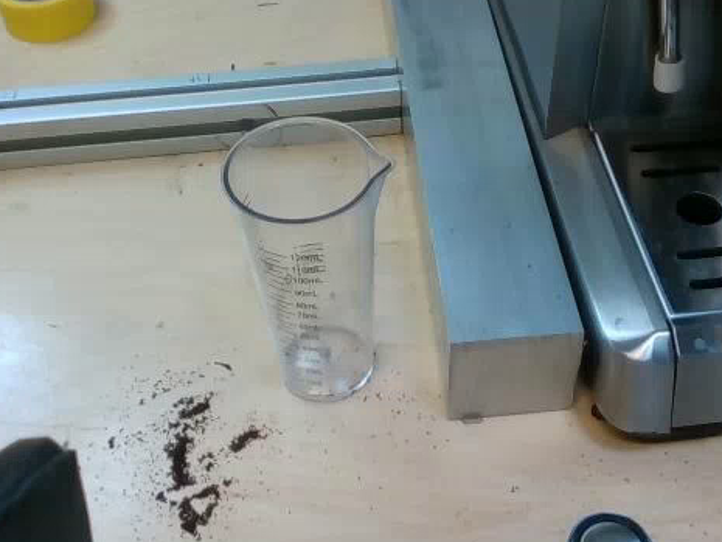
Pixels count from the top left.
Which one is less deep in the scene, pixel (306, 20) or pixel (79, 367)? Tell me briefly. For pixel (306, 20) versus pixel (79, 367), closer to the camera is pixel (79, 367).
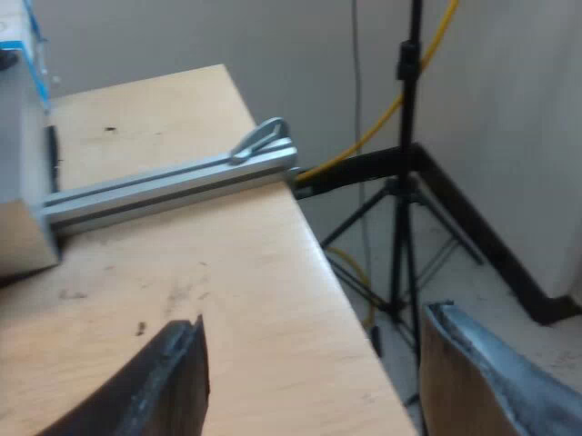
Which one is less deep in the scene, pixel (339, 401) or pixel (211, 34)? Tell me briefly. For pixel (339, 401) versus pixel (211, 34), closer to the camera is pixel (339, 401).
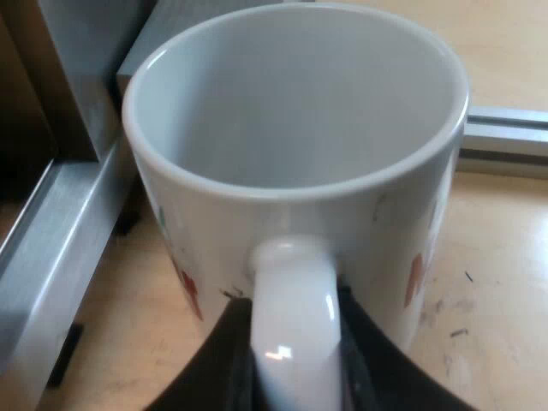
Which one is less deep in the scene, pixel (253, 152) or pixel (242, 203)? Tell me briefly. For pixel (253, 152) versus pixel (242, 203), closer to the camera is pixel (242, 203).
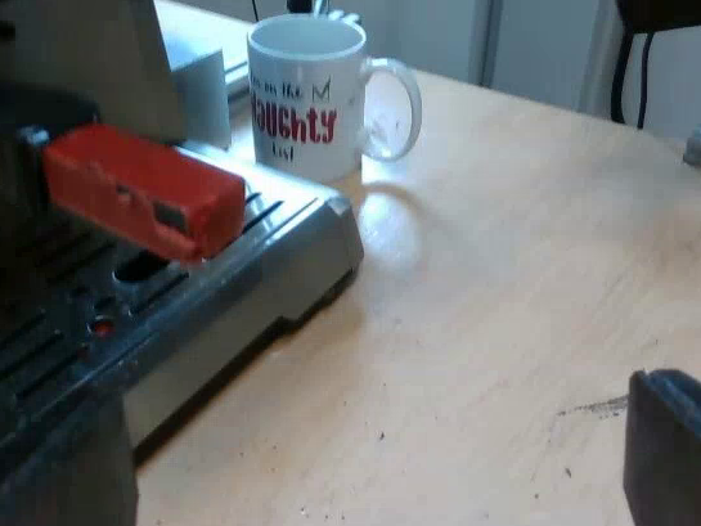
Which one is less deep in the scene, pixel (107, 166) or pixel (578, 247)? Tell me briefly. For pixel (107, 166) versus pixel (578, 247), closer to the camera is pixel (107, 166).
